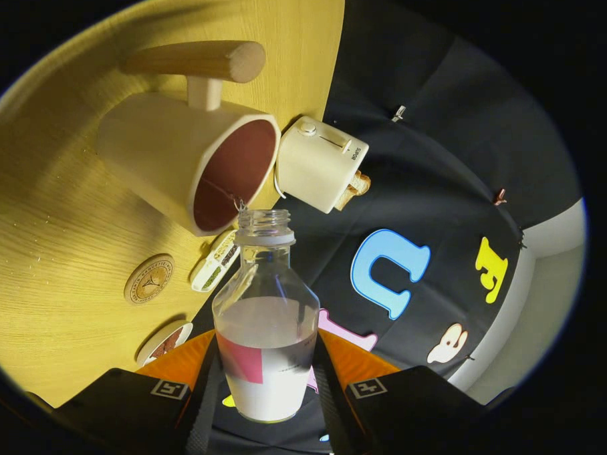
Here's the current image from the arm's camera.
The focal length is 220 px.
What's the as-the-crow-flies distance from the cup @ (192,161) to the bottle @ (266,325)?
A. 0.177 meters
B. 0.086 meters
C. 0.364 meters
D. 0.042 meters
B.
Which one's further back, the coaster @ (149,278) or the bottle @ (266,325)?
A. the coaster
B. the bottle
A.
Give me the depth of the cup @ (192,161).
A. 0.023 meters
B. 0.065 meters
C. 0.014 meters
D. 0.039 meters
B.
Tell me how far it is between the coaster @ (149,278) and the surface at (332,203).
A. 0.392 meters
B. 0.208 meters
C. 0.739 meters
A.
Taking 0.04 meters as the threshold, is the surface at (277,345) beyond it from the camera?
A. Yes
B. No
A.
